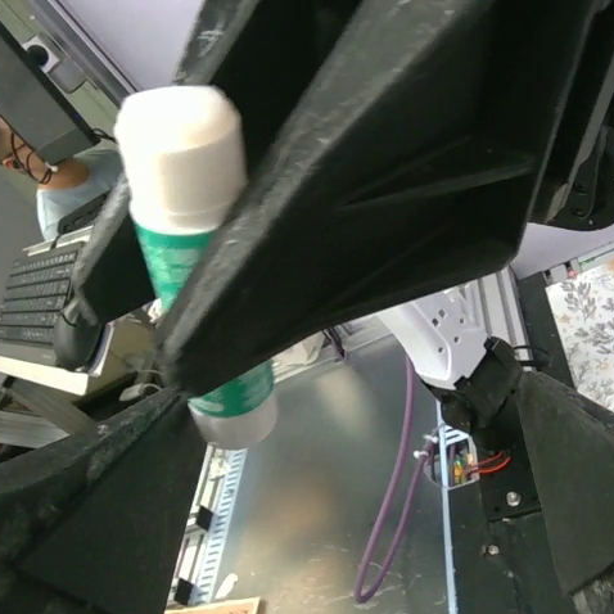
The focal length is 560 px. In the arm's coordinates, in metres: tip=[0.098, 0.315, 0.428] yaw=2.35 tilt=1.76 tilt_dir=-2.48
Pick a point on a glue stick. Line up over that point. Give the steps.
Glue stick: at (179, 121)
Going straight down, the gripper lands: below the picture
Gap right in the picture ≈ 0.020 m
Gap up in the picture ≈ -0.025 m, ignoring height (the point only appears above the landing spot because of the viewpoint)
Picture right, in the arm's axes = (cos(yaw), sin(yaw)) = (cos(2.35), sin(2.35)) = (-0.703, 0.711)
Picture up, in the arm's axes = (-sin(yaw), cos(yaw)) = (-0.711, -0.703)
Move = gap right × picture right + gap up × picture up = 0.020 × (-0.703, 0.711) + (-0.025) × (-0.711, -0.703) = (0.004, 0.032) m
Goal = tip + move = (0.098, 0.315) + (0.004, 0.032) = (0.102, 0.347) m
Length of the move = √(0.004² + 0.032²) = 0.032 m
Already lined up (within 0.02 m)? 0.032 ≥ 0.02, so no
